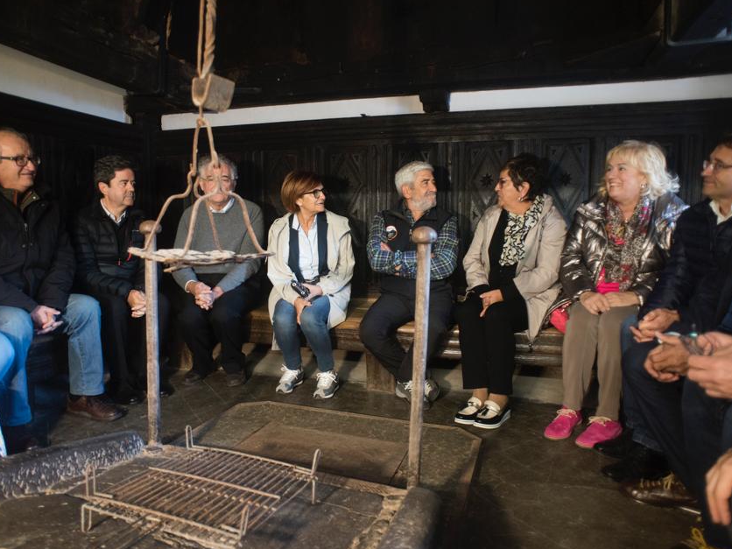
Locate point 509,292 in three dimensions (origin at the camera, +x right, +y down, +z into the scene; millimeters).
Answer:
(931, 120, 3518)

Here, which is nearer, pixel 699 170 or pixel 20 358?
pixel 20 358

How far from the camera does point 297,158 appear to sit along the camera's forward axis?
4.77 m

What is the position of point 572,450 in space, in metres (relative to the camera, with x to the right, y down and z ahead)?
(1.13, 0.97, 2.98)

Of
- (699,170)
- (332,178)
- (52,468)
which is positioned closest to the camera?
(52,468)

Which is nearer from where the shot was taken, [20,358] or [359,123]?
[20,358]

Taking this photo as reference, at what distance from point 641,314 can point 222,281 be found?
280cm

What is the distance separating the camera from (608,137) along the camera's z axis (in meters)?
4.11

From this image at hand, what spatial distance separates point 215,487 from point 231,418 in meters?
1.24

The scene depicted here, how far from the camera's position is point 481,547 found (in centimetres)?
213

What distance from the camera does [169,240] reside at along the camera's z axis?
16.6ft

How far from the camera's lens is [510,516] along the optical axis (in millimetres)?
2345

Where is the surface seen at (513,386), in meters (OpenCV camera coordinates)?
(1.11, 0.84, 4.05)

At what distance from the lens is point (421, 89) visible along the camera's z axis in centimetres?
425

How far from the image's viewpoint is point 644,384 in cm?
254

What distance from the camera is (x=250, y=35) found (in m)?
4.60

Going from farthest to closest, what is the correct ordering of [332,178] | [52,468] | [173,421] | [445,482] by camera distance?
[332,178] → [173,421] → [445,482] → [52,468]

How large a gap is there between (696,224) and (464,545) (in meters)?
1.99

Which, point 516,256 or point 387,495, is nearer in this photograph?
point 387,495

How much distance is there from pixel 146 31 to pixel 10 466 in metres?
3.28

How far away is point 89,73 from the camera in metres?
3.84

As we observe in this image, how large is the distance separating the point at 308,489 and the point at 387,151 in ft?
9.92

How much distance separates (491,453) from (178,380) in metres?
2.40
